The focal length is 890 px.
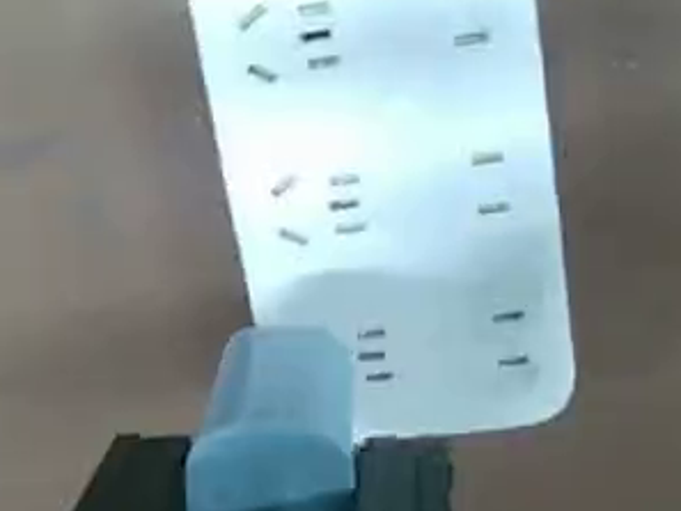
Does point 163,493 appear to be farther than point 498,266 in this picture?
No

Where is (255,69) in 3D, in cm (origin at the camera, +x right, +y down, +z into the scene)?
(-2.0, -4.5, 21.1)

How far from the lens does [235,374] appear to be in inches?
6.36

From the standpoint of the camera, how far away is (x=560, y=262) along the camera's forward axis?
22.1cm

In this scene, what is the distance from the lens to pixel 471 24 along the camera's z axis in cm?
20.4

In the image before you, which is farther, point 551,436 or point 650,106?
point 551,436

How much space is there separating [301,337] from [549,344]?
3.05 inches

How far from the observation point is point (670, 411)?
0.843ft

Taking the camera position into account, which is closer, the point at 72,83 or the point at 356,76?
the point at 356,76

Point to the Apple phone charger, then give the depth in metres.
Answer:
[274,484], 0.135 metres

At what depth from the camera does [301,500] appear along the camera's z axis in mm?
135

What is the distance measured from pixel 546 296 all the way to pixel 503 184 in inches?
1.23

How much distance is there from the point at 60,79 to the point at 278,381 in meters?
0.125

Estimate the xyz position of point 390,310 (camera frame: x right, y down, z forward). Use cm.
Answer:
(1.3, 1.4, 22.8)

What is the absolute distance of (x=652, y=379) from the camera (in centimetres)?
25.4

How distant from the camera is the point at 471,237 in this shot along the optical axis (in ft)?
0.722

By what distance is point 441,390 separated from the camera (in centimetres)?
23.4

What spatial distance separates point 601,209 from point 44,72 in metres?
0.155
